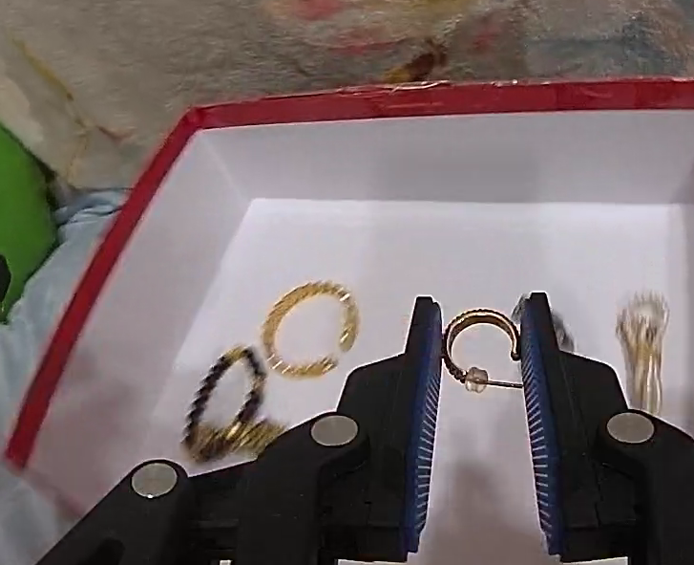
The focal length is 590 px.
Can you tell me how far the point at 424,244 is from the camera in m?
0.340

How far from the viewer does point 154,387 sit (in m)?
0.356

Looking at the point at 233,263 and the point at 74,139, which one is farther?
the point at 74,139

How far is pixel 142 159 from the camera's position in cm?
46.6

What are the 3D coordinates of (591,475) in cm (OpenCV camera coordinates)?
(3.2, 2.8, 7.4)

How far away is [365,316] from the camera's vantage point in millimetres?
329

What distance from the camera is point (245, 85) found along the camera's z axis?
1.229 ft

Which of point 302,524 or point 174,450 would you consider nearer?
point 302,524

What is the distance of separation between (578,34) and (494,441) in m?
0.204

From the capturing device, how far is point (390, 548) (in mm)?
74

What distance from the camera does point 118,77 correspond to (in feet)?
1.278

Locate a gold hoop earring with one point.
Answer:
[475,342]

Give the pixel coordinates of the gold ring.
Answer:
(308, 330)

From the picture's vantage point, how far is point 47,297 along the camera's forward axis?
468 mm

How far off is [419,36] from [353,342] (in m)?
0.168

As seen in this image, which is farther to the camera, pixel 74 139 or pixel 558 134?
pixel 74 139

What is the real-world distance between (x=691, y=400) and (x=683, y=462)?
197 millimetres

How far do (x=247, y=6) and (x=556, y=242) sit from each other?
0.218 metres

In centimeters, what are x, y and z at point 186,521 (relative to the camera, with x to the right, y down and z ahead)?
(-2.3, 3.3, 7.5)
